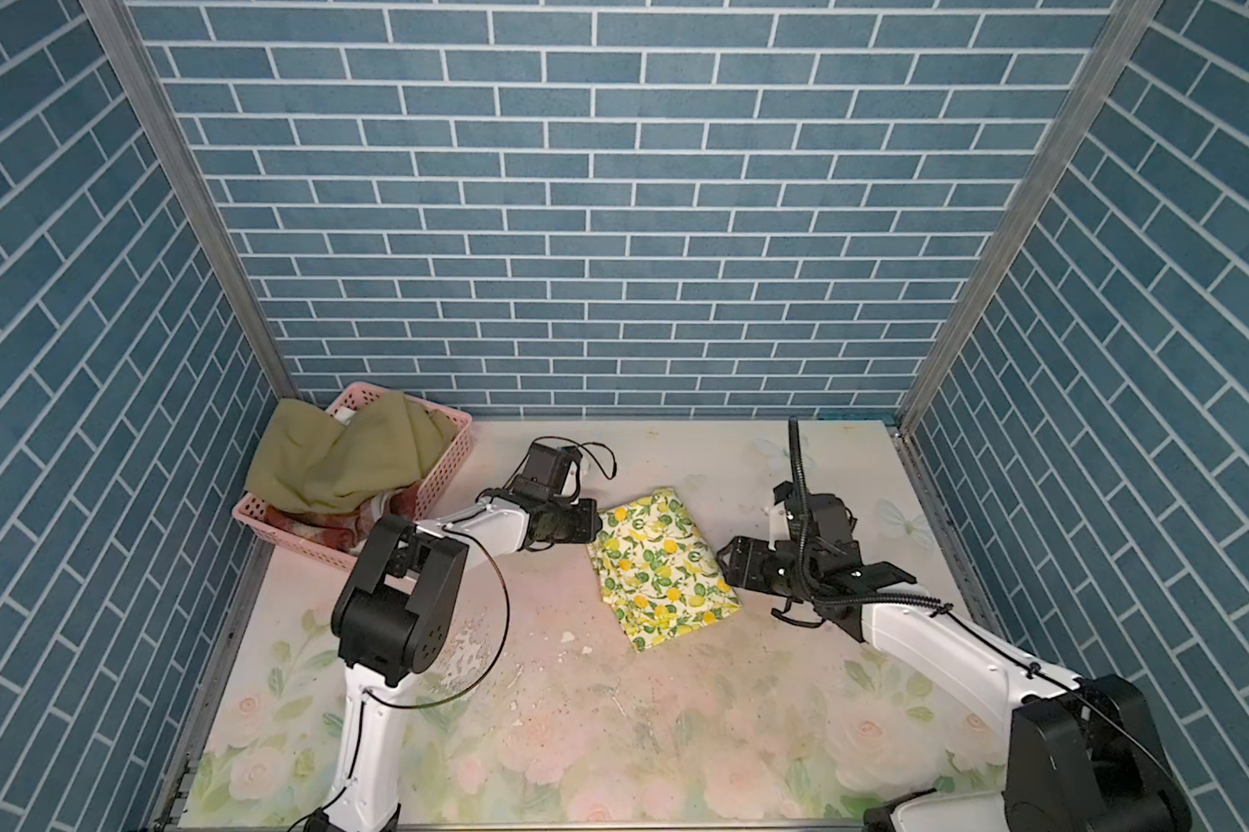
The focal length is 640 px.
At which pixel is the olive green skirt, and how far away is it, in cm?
(303, 457), 108.8 cm
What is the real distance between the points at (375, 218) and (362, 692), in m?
0.706
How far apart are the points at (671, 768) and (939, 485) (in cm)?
75.5
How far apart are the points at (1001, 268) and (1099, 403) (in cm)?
30.2
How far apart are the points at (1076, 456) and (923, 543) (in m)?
0.272
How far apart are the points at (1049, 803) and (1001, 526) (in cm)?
68.1
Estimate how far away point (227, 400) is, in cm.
103.5
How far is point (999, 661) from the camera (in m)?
0.504
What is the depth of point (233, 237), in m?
0.983
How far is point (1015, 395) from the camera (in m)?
0.978
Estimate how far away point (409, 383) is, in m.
1.203
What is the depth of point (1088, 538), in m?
0.831
